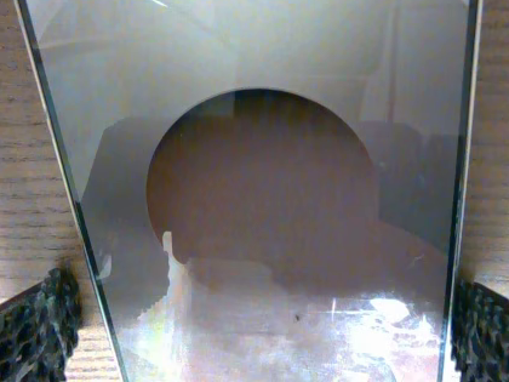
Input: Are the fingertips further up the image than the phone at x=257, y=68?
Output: no
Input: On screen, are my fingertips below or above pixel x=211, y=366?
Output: above
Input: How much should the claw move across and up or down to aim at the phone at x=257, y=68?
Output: left by 0 inches and up by 2 inches
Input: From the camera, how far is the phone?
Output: ~3 inches
